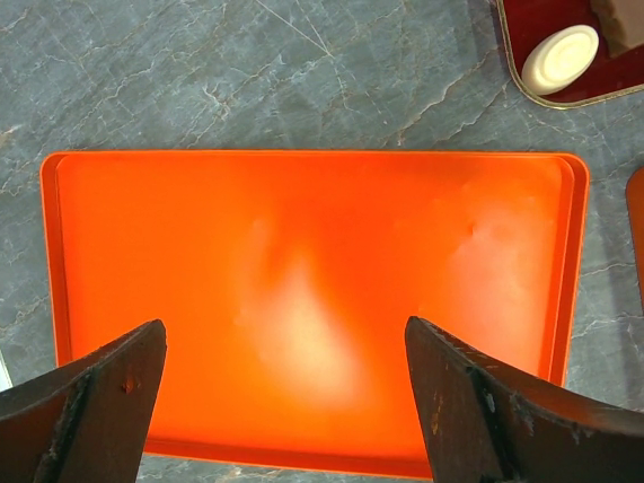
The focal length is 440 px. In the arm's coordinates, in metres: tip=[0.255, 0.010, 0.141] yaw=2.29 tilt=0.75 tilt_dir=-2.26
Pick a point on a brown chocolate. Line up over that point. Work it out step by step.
Brown chocolate: pixel (619, 31)
Spot straight below the gripper: (318, 273)
Offset right in the picture ≈ 0.151 m
Offset up in the picture ≈ 0.127 m
Picture right, in the arm's axes = (cos(yaw), sin(yaw)) = (cos(2.29), sin(2.29)) = (-0.659, 0.752)
Picture up, in the arm's axes = (-sin(yaw), cos(yaw)) = (-0.752, -0.659)
Move = offset right · picture right + offset up · picture up = 0.151 · (-0.659, 0.752) + 0.127 · (-0.752, -0.659) = (-0.195, 0.030) m
Goal = tip + move = (0.255, 0.010) + (-0.195, 0.030) = (0.060, 0.040) m
Length of the move = √((-0.195)² + 0.030²) = 0.197 m
Lined up before the move (within 0.02 m)? 0.197 ≥ 0.02, so no
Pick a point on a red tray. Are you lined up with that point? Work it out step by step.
Red tray: pixel (284, 265)
Spot straight below the gripper: (318, 273)
Offset right in the picture ≈ -0.022 m
Offset up in the picture ≈ 0.004 m
Picture right, in the arm's axes = (cos(yaw), sin(yaw)) = (cos(2.29), sin(2.29)) = (-0.659, 0.752)
Picture up, in the arm's axes = (-sin(yaw), cos(yaw)) = (-0.752, -0.659)
Move = offset right · picture right + offset up · picture up = -0.022 · (-0.659, 0.752) + 0.004 · (-0.752, -0.659) = (0.011, -0.019) m
Goal = tip + move = (0.255, 0.010) + (0.011, -0.019) = (0.266, -0.009) m
Length of the move = √(0.011² + (-0.019)²) = 0.022 m
Lined up (within 0.02 m)? 0.022 ≥ 0.02, so no
